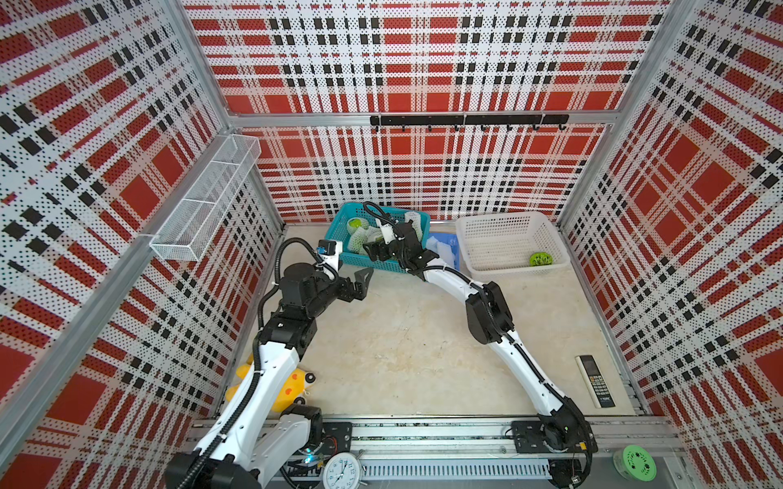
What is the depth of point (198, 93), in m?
0.82
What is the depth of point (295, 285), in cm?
54.7
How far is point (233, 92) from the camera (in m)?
0.87
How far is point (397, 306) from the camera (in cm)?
99.9
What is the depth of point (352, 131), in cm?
96.6
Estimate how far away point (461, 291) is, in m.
0.72
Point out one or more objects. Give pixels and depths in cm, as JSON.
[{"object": "blue plastic tray", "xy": [448, 238], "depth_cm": 113.5}, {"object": "green custard apple", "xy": [537, 258], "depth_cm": 103.1}, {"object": "black hook rail", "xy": [380, 120], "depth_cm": 89.5}, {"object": "teal plastic basket", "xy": [339, 214], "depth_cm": 113.8}, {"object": "white plastic basket", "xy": [503, 244], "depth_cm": 115.0}, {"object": "stack of white foam nets", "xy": [443, 250], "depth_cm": 109.9}]
